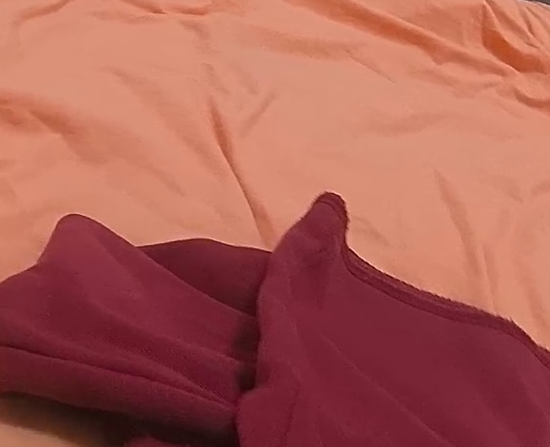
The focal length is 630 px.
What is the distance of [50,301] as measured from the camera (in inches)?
7.05

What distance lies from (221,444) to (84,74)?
1.075 ft

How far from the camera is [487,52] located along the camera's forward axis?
81.4cm

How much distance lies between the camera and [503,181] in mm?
559

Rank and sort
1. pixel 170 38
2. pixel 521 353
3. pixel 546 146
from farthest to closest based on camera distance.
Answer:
pixel 546 146 > pixel 170 38 > pixel 521 353

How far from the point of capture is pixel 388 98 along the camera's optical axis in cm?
60.5

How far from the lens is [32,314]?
0.171 m

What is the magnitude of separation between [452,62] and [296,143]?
0.411 m

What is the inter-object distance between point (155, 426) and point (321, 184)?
29.1 cm

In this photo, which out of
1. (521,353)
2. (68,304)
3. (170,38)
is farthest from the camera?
(170,38)

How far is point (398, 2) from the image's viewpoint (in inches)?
32.13

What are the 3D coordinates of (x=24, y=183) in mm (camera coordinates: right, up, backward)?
(-132, 25, -320)

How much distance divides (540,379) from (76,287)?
0.261 meters

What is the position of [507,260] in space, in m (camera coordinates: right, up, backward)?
(0.172, -0.022, -0.447)

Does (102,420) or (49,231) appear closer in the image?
(102,420)

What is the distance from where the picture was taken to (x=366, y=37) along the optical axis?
0.722 metres

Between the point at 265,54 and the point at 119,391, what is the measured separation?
487mm

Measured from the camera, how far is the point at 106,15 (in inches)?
21.30

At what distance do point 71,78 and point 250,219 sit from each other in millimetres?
162

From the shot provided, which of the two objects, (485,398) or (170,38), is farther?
(170,38)

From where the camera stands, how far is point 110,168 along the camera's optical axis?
0.355 metres

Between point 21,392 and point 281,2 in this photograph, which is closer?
point 21,392

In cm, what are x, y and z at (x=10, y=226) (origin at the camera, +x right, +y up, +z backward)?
(-12.9, 0.2, -29.1)
